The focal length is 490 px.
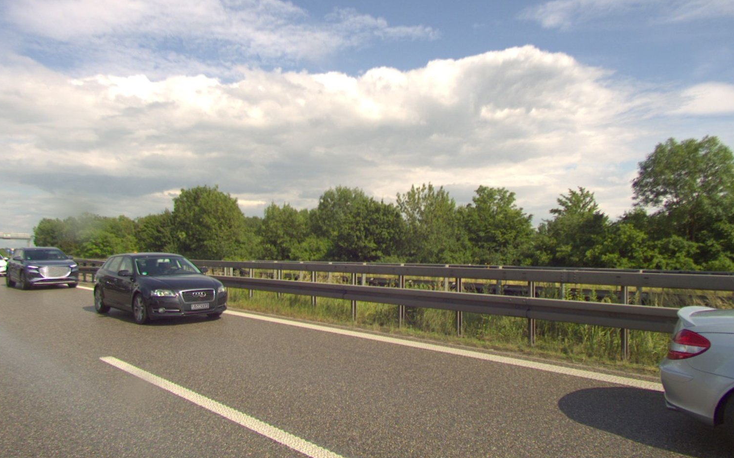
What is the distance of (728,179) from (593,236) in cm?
756

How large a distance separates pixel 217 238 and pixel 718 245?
2205 inches

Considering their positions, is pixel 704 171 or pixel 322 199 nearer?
pixel 704 171

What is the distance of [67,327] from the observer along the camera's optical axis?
9236mm

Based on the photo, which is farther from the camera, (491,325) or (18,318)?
(18,318)

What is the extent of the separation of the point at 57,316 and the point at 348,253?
36.4 meters

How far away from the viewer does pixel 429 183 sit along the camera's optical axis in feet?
142

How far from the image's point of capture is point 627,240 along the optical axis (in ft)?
95.3

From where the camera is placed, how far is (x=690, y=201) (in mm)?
28403

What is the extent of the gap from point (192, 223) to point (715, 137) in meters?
65.8

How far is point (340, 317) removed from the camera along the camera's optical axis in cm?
1048

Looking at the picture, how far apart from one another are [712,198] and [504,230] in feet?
43.0

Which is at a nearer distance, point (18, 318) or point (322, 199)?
point (18, 318)

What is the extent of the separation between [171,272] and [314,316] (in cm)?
331

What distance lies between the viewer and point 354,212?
4610 centimetres

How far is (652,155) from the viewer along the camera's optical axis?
30.1 metres

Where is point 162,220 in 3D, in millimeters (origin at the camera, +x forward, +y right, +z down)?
(73386, -31114, -1271)

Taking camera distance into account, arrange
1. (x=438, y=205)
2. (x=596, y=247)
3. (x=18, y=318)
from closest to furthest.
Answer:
(x=18, y=318), (x=596, y=247), (x=438, y=205)

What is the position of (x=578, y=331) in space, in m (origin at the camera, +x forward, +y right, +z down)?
(7.82, 3.33, 1.58)

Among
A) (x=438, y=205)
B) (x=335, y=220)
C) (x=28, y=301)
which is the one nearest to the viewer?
(x=28, y=301)

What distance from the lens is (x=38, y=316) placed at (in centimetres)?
1103

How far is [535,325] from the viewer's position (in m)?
8.52

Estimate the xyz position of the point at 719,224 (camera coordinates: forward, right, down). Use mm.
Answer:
(27887, 19447, -211)
